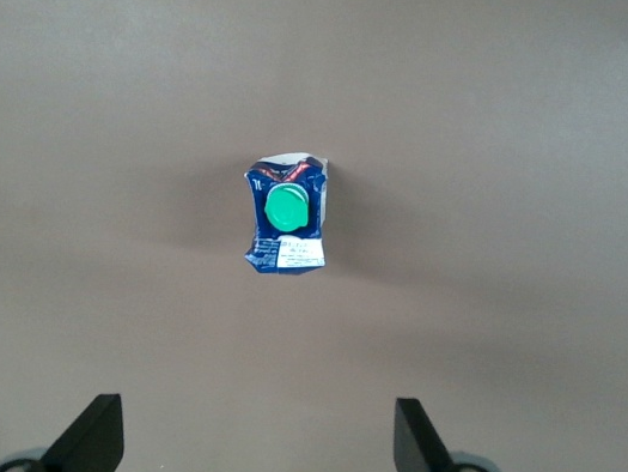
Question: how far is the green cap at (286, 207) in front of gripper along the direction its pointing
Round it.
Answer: 7 inches more.

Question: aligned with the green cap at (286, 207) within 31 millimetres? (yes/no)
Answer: No.

